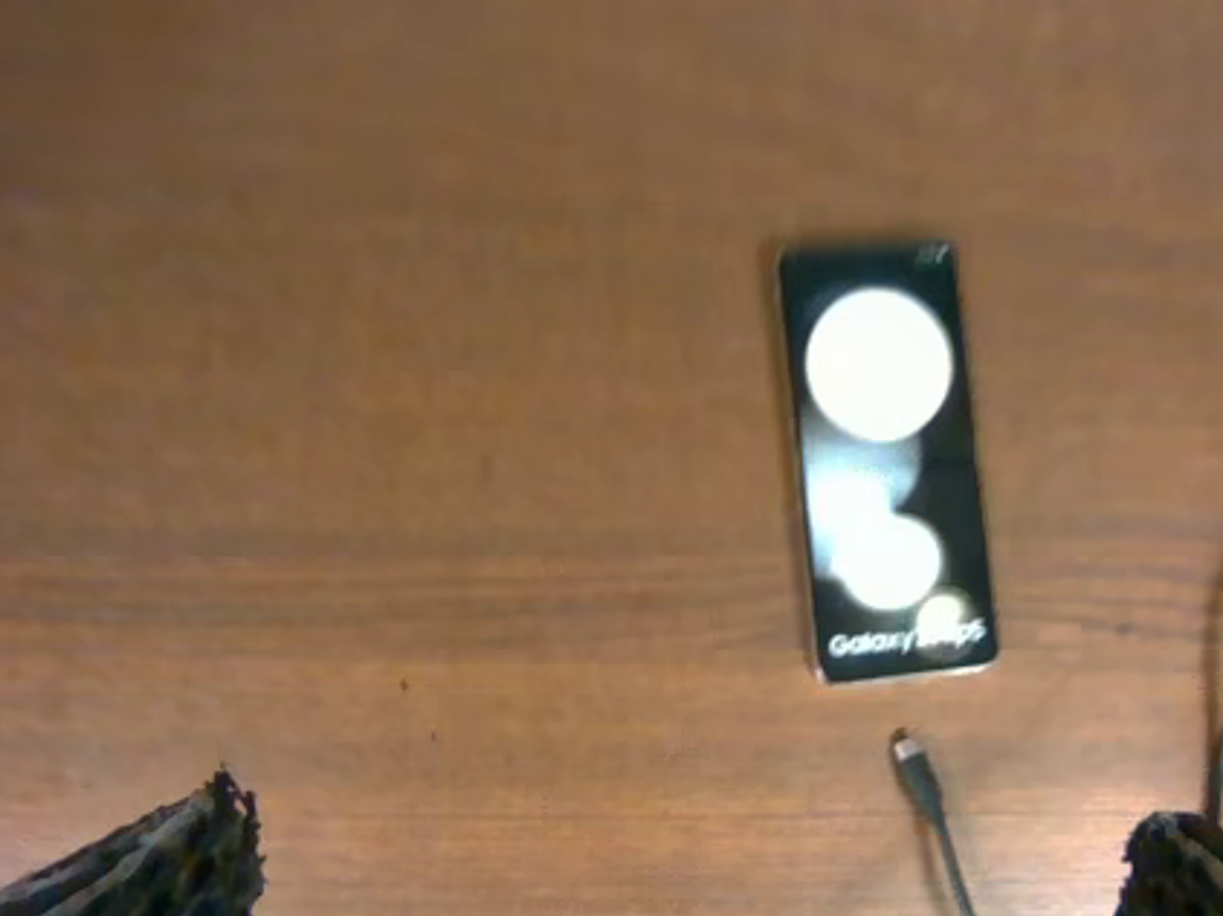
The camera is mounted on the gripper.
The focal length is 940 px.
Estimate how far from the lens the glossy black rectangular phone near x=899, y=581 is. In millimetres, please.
Roughly 354mm

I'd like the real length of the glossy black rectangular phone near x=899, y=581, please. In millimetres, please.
Roughly 164mm

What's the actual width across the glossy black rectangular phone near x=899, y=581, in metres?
Roughly 0.068m

